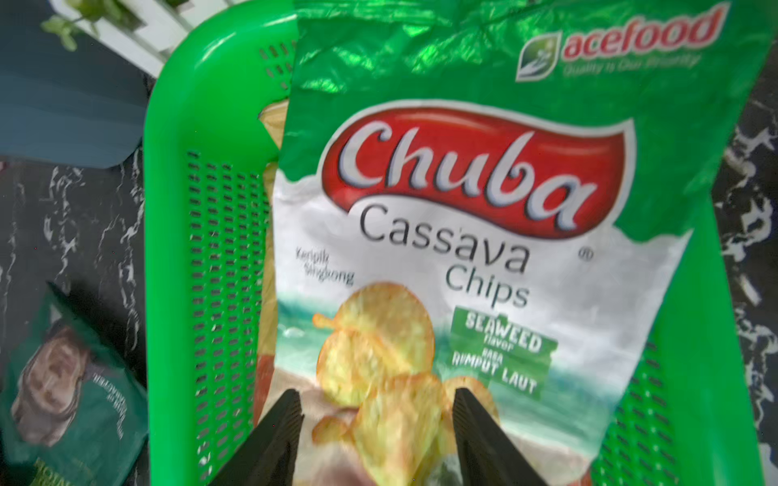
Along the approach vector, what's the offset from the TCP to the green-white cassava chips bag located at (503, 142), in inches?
2.7in.
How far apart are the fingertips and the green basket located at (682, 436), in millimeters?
124mm.
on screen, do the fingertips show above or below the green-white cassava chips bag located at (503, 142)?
Below.
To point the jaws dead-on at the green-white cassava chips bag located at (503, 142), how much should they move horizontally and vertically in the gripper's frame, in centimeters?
5.6cm right, 7.2cm up.
